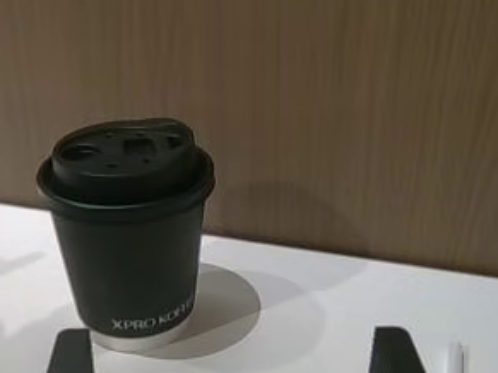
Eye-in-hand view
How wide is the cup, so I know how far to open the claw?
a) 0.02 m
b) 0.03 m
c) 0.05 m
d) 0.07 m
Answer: d
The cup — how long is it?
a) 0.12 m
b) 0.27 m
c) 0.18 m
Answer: a
